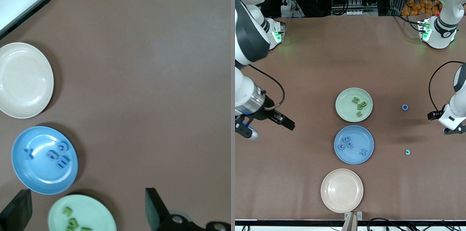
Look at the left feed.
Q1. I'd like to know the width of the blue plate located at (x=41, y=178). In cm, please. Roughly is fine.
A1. Looks like 20 cm.

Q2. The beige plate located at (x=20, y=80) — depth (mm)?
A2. The camera is 527 mm from the beige plate located at (x=20, y=80).

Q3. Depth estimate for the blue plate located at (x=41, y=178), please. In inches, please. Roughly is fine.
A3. Estimated at 22 in.

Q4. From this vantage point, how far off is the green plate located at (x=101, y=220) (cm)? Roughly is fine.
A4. 55 cm.

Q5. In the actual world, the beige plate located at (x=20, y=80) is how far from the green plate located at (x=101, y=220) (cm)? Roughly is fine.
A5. Roughly 45 cm.

